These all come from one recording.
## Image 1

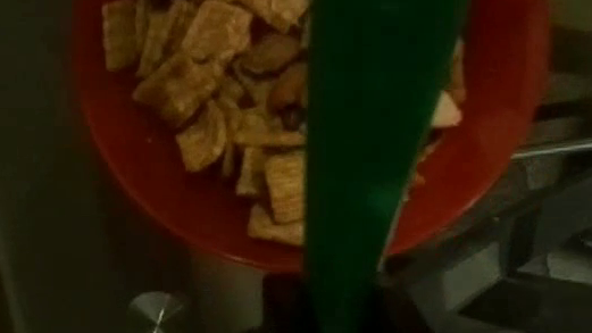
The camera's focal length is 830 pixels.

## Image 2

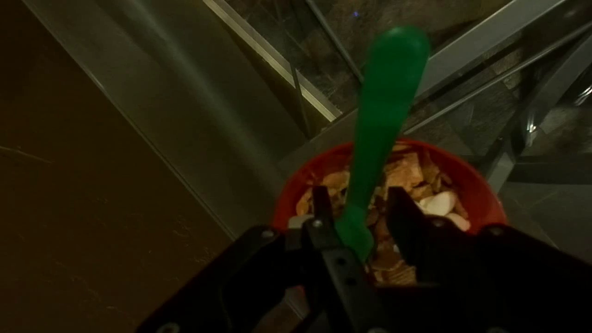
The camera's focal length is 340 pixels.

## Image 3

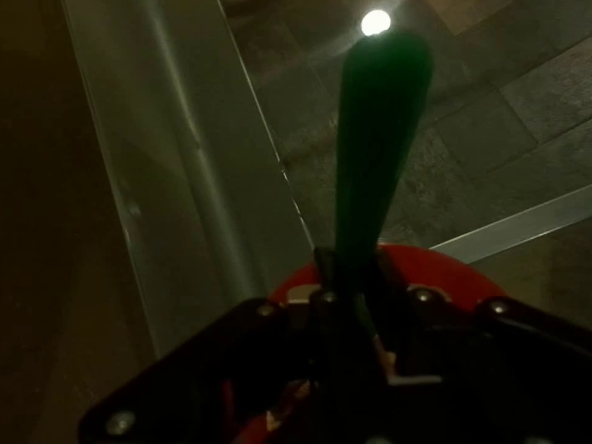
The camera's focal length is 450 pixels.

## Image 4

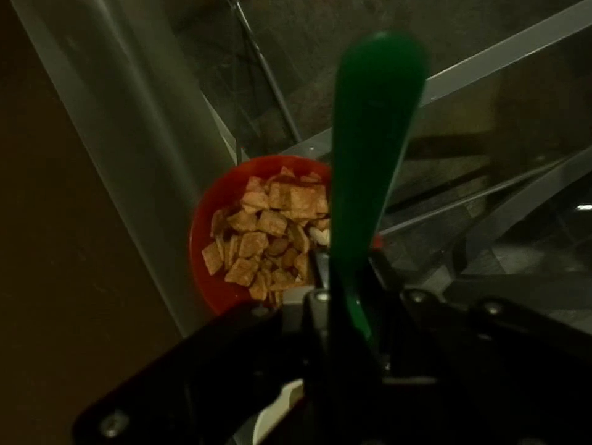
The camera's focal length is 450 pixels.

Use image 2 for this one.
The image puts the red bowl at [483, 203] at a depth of 17.5 centimeters.
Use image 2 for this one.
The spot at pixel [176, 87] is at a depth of 24.0 centimeters.
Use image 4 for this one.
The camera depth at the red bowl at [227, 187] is 28.3 centimeters.
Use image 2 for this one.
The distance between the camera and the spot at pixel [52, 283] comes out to 23.7 centimeters.
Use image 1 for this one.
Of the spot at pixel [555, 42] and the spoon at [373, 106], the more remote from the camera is the spot at pixel [555, 42].
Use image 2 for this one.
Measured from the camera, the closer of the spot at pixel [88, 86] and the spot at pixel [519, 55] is the spot at pixel [88, 86].
